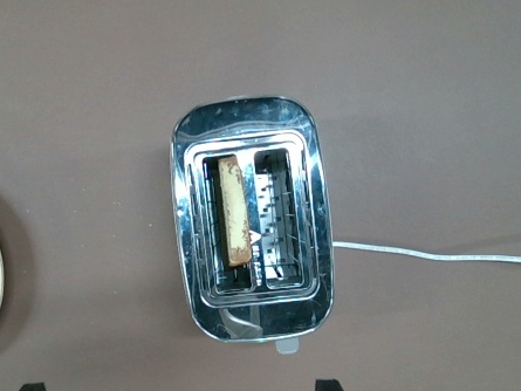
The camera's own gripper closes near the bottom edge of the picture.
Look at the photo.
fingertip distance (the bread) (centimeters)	30
